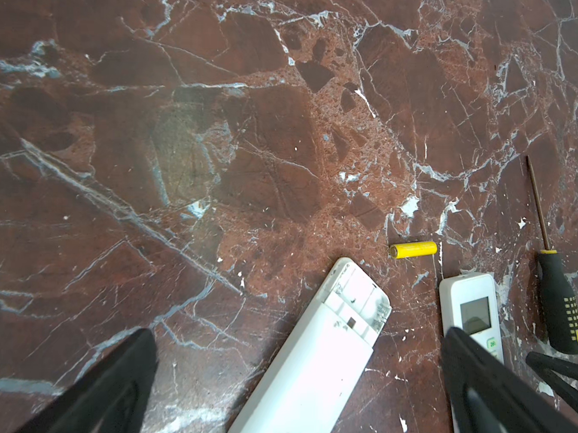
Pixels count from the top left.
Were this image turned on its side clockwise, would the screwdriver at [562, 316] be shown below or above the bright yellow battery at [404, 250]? below
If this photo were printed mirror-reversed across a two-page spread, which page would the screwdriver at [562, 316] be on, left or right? left
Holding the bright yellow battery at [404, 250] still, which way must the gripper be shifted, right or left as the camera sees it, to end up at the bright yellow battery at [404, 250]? right
